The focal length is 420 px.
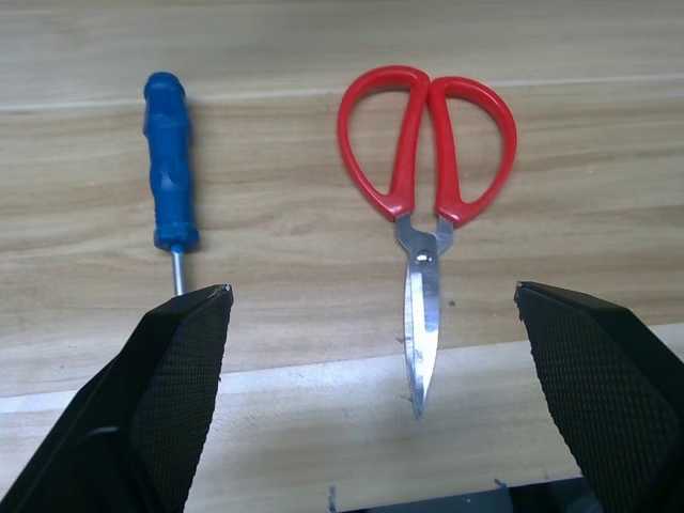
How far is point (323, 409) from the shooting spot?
6.78 inches

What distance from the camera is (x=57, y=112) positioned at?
213mm

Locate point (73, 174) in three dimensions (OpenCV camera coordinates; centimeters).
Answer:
(-12.9, -4.0, 20.0)

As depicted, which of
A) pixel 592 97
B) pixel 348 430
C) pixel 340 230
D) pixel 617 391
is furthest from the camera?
pixel 592 97

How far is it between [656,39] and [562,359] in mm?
266

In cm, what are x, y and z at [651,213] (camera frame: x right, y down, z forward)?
(15.4, -2.3, 20.8)

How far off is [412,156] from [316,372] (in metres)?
0.111

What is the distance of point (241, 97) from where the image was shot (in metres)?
0.221

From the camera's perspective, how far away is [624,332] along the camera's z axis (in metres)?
0.070

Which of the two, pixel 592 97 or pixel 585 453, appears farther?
pixel 592 97

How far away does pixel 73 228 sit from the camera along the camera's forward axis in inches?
7.51

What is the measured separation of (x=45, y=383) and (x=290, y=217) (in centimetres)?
12.2

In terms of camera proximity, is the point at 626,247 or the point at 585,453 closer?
the point at 585,453

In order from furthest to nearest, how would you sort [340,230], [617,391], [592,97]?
[592,97] > [340,230] > [617,391]

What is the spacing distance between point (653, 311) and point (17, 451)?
0.896 ft

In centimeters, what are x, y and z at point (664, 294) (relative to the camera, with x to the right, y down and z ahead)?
(14.9, 1.7, 19.4)

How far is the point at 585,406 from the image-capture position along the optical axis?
76 mm

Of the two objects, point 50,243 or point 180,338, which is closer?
point 180,338

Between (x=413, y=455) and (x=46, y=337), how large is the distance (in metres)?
0.159

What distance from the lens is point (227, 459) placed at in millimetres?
164

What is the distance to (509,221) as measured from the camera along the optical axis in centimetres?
20.3

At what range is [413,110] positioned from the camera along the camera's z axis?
0.214 meters

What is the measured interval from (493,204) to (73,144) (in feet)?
0.685
